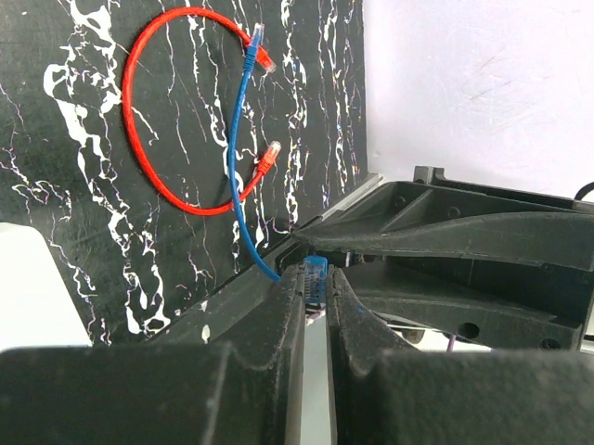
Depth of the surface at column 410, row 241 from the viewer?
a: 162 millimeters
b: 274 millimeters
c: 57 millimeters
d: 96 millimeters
a
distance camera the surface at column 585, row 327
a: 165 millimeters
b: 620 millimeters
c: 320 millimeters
a
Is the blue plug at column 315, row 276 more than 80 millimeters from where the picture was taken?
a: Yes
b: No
a
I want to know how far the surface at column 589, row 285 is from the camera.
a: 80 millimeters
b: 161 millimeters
b
